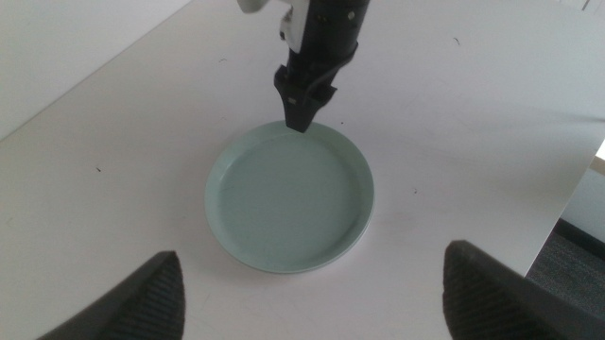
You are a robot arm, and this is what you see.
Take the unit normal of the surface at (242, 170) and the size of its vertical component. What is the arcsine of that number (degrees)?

roughly 87°

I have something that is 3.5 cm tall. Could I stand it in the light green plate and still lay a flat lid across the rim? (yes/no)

no

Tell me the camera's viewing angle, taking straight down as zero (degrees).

roughly 35°

